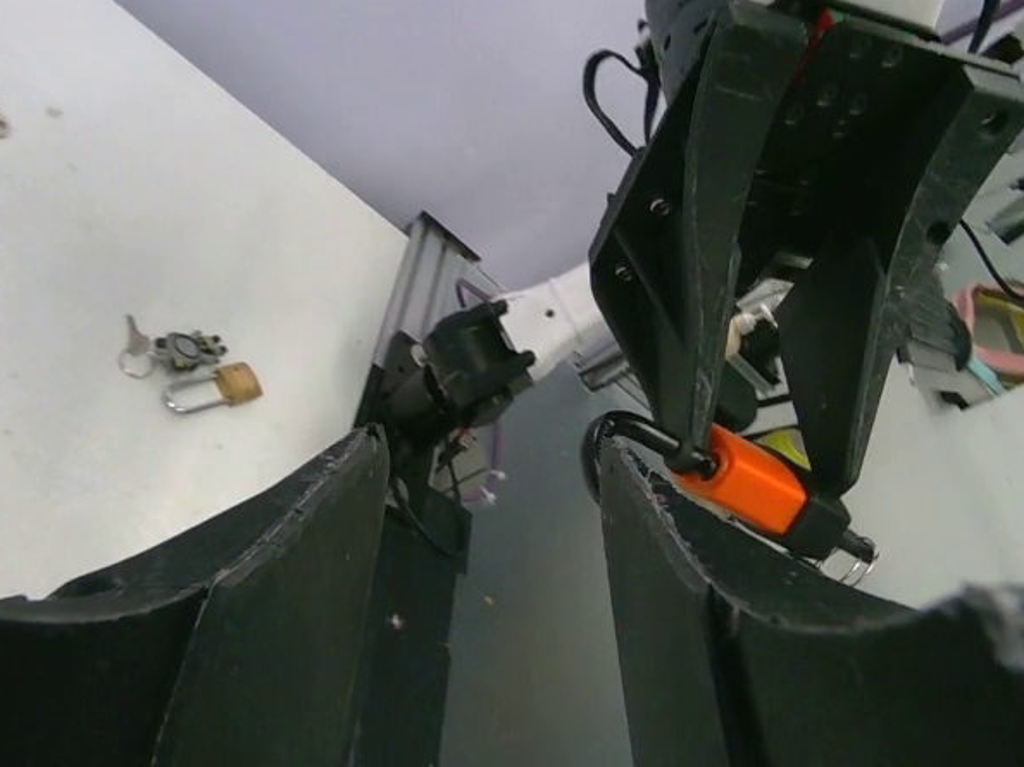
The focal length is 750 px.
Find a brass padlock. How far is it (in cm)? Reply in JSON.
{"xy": [231, 378], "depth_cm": 55.4}
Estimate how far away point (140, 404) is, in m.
0.499
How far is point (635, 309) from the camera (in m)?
0.241
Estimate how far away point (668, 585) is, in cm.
8.1
